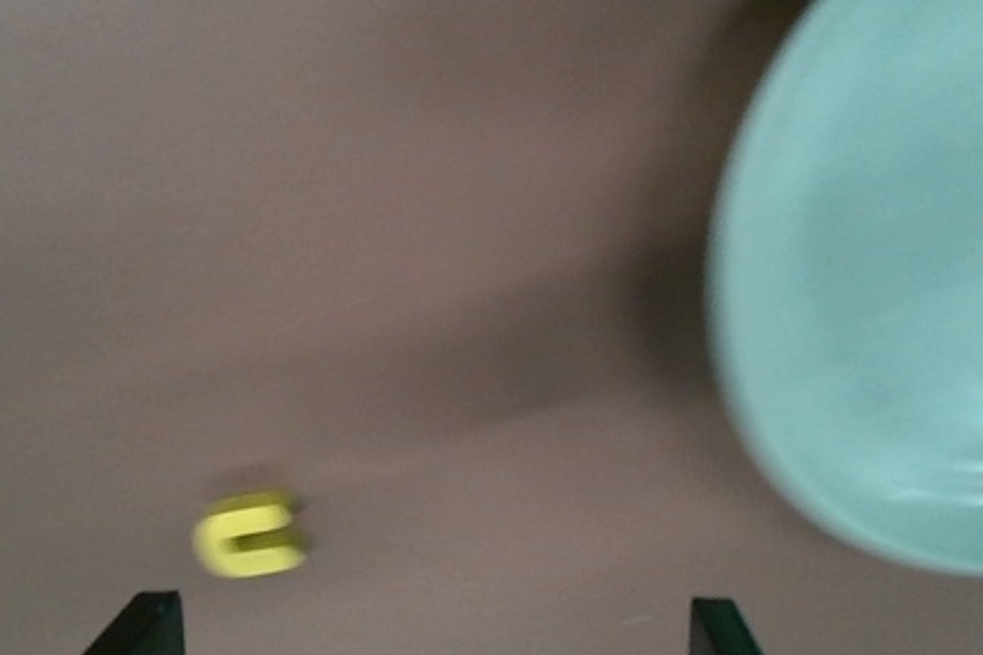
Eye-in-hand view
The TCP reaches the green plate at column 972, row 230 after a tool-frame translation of 5 inches right, 3 inches up and 3 inches forward.
